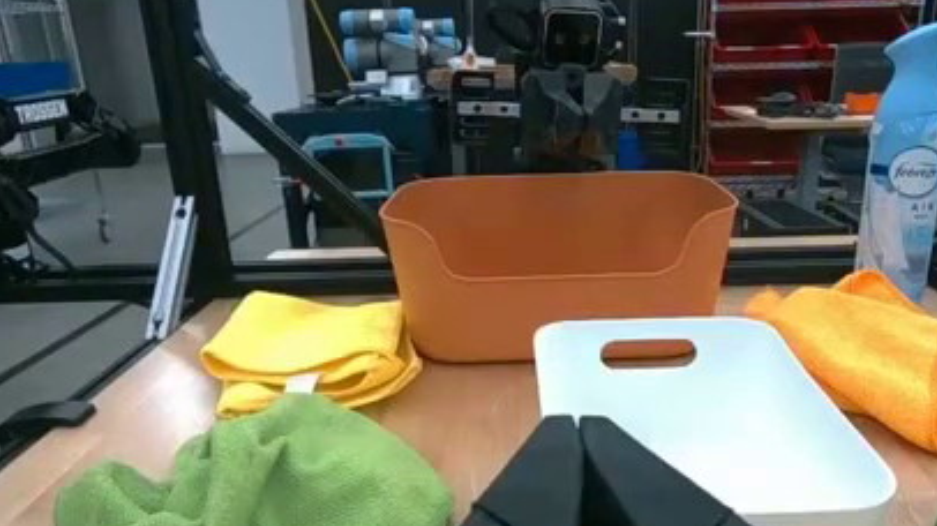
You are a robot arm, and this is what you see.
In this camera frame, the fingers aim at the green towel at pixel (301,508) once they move down.
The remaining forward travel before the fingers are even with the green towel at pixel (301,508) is 207 millimeters.
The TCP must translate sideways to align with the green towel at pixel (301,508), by 112 millimeters left.
